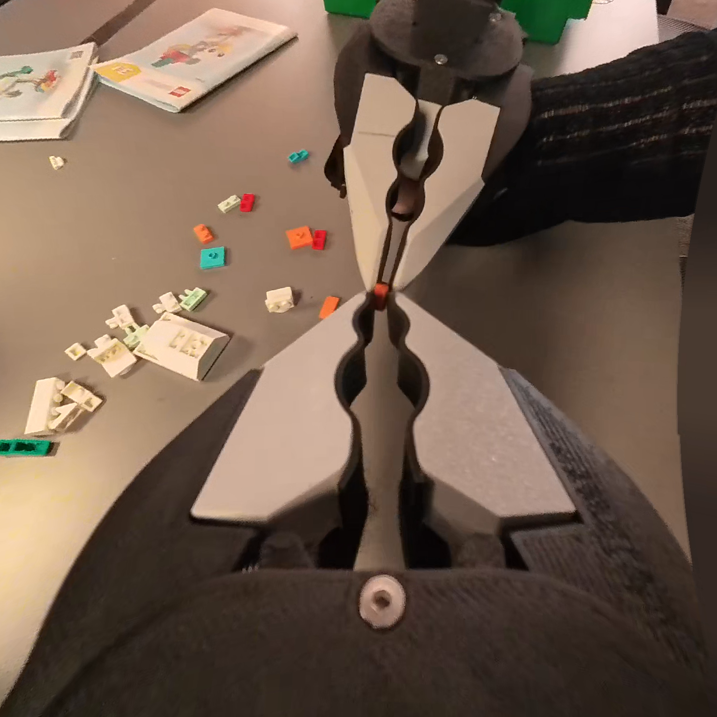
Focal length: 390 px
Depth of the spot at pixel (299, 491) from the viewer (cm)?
7.0 cm
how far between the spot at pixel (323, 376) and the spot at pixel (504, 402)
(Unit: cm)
4.2 cm
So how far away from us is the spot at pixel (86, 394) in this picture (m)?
0.239 m
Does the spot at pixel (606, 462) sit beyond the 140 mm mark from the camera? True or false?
false
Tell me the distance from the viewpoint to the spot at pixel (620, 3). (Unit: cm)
40.6 cm
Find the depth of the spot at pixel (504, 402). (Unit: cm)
8.5 cm
